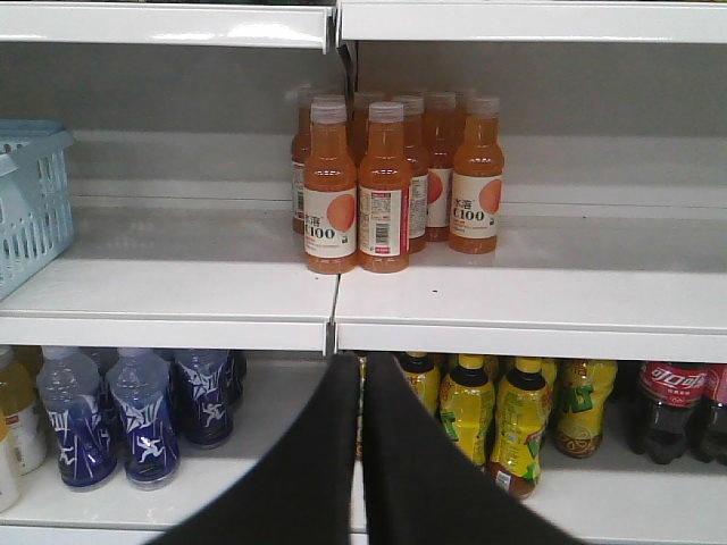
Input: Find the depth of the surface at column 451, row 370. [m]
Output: 0.698 m.
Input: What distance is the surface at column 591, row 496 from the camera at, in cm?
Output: 73.9 cm.
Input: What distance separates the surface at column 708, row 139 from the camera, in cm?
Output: 82.3 cm.
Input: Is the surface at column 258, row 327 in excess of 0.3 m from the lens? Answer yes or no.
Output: Yes.
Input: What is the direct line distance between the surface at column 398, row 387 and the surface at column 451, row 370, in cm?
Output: 61.9 cm.
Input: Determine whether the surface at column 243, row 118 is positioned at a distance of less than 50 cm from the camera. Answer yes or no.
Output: No.
